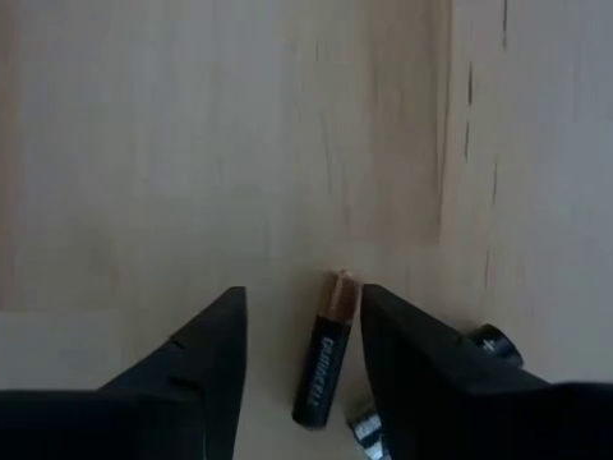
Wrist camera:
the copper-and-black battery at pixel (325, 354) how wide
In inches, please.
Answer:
0.4 inches
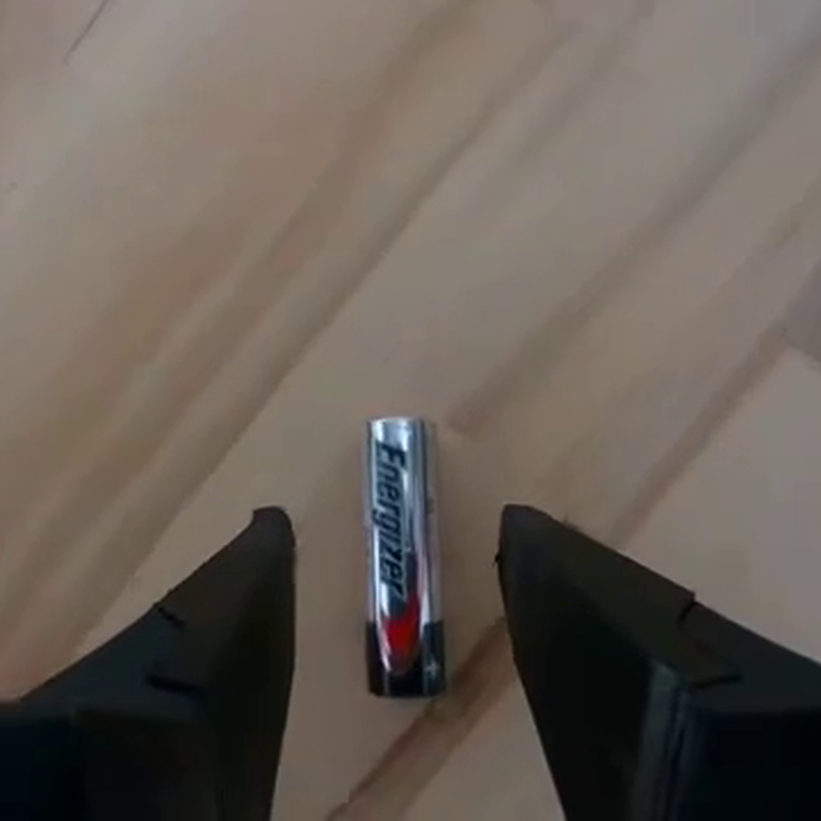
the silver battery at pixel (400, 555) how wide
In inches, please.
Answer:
0.5 inches
